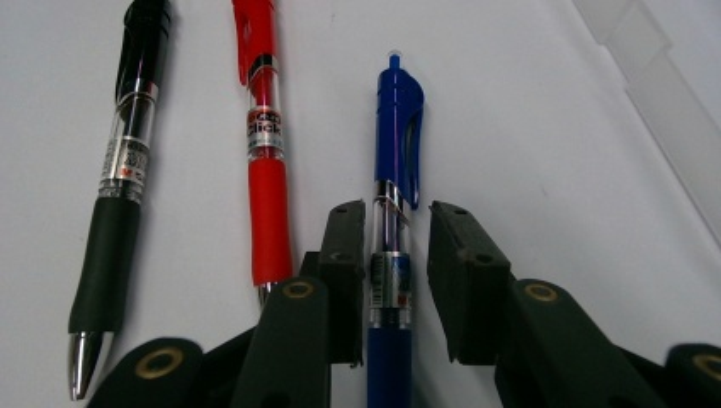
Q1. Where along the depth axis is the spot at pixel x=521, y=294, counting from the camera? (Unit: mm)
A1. 64 mm

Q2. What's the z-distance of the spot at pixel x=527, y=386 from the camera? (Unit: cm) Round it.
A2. 6 cm

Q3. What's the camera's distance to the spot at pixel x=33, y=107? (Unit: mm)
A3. 136 mm

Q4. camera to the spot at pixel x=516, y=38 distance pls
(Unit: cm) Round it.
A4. 15 cm

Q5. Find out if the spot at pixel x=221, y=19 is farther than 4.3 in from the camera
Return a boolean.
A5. true

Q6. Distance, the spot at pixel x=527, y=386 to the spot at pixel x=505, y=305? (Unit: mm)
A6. 14 mm

